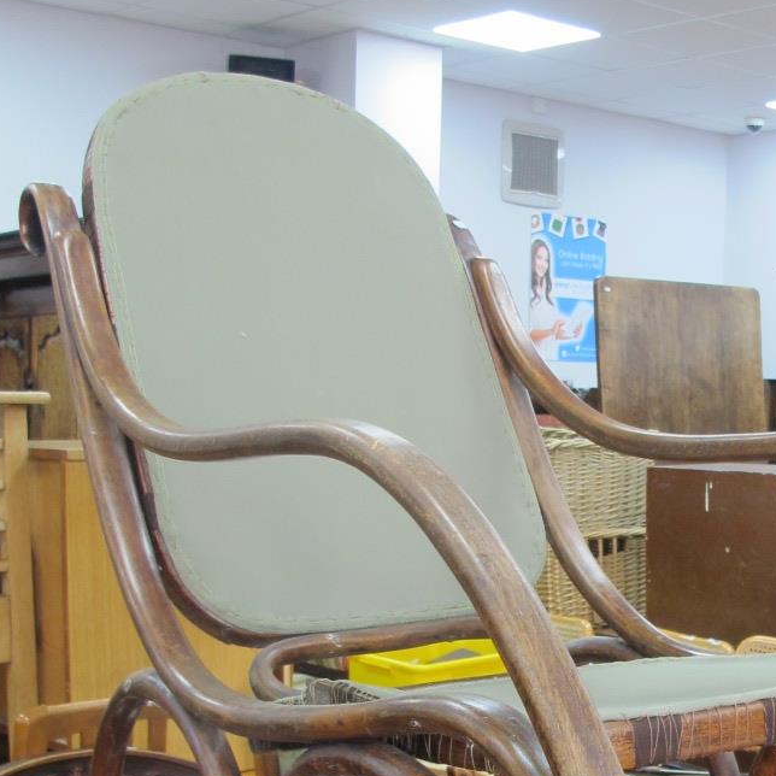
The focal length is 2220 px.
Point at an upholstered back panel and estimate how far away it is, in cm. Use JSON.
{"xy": [295, 333], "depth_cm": 222.2}
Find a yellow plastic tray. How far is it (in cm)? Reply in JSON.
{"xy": [444, 660], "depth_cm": 279.4}
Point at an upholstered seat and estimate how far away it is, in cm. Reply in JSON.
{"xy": [723, 697], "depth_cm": 181.2}
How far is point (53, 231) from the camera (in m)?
2.123
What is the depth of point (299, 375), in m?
2.211
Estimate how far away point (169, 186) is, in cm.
219.2
